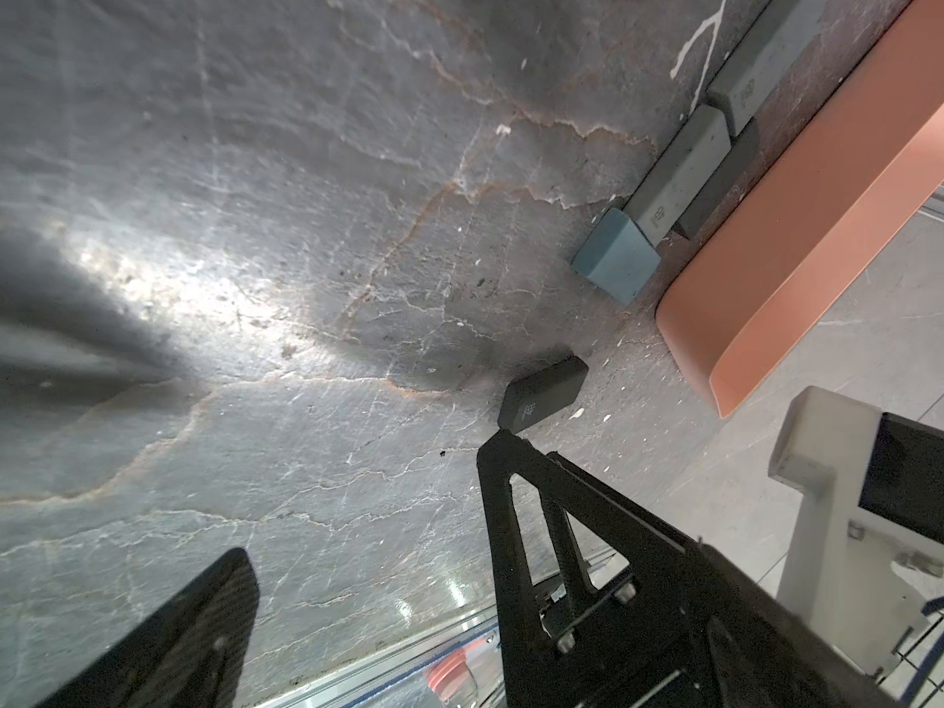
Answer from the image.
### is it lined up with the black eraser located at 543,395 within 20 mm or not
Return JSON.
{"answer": false}

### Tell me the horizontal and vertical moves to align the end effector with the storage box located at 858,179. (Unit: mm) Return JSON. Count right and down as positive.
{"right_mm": 176, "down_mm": -56}

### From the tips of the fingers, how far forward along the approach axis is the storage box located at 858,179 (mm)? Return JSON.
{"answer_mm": 142}

